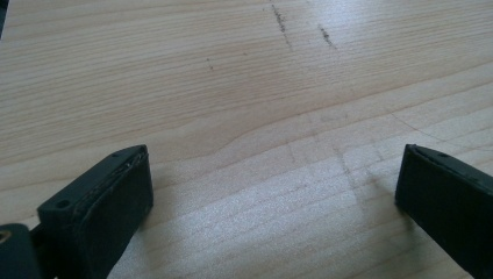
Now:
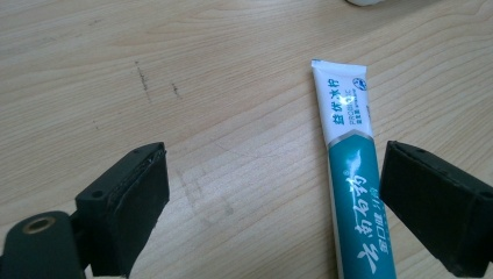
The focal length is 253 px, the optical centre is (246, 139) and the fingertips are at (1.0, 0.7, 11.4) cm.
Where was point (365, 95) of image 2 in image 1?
out of view
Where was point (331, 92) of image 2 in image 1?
out of view
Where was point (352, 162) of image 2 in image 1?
out of view
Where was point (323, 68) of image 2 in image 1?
out of view
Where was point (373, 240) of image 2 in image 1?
out of view
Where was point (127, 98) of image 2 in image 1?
[256, 37]
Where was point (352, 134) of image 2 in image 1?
out of view
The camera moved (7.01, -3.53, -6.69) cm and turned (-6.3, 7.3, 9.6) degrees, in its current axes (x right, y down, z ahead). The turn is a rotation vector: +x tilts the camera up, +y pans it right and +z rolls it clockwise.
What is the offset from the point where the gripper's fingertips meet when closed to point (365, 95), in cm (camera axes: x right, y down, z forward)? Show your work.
Same point in image 1: out of view, so can't triangulate
Depth by eye ~ 18.7 cm
Right of the camera = (x - centre x) * depth / focal length = (365 - 246) * 18.7 / 253 = 8.8 cm
Down from the camera = (y - centre y) * depth / focal length = (95 - 139) * 18.7 / 253 = -3.3 cm
From the fingertips = (right, down, depth) - fingertips = (8.8, -3.3, 18.7) - (1.0, 0.7, 11.4) = (7.8, -4.0, 7.3) cm
Between the fingers? no
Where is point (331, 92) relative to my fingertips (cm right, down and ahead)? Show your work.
Same point in image 1: out of view, so can't triangulate
Depth by eye ~ 18.6 cm
Right of the camera = (x - centre x) * depth / focal length = (331 - 246) * 18.6 / 253 = 6.2 cm
Down from the camera = (y - centre y) * depth / focal length = (92 - 139) * 18.6 / 253 = -3.5 cm
From the fingertips = (right, down, depth) - fingertips = (6.2, -3.5, 18.6) - (1.0, 0.7, 11.4) = (5.2, -4.2, 7.2) cm
Between the fingers? no
